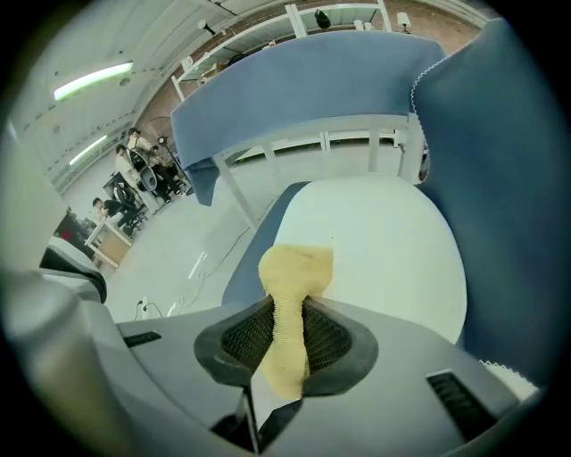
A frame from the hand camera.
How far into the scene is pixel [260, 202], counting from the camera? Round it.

Maybe 121 centimeters.

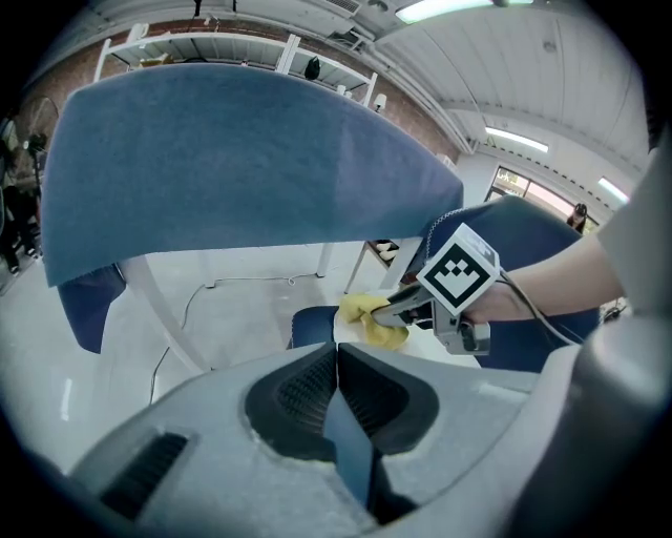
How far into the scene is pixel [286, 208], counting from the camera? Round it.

Maybe 19 centimeters.

